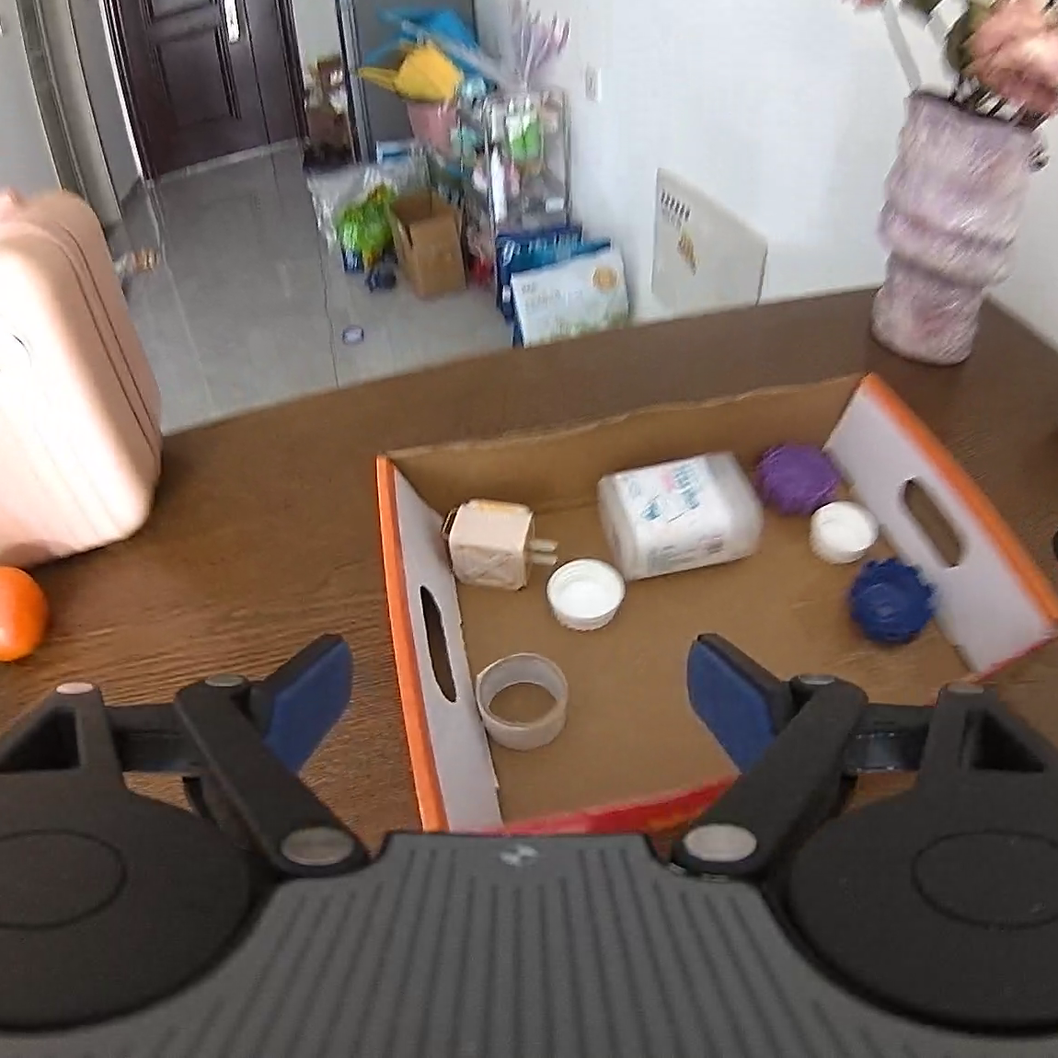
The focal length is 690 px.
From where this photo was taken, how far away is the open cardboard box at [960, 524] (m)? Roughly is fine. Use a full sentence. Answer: In this image, the depth of the open cardboard box at [960, 524] is roughly 0.34 m.
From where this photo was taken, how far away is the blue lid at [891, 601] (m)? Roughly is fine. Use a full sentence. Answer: In this image, the depth of the blue lid at [891, 601] is roughly 0.35 m.
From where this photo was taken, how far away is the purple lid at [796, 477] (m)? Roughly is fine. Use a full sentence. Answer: In this image, the depth of the purple lid at [796, 477] is roughly 0.42 m.
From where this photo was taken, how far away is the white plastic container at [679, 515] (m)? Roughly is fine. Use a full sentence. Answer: In this image, the depth of the white plastic container at [679, 515] is roughly 0.37 m.
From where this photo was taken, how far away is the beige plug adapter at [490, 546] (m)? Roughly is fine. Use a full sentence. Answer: In this image, the depth of the beige plug adapter at [490, 546] is roughly 0.37 m.
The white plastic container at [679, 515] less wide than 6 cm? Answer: Nope.
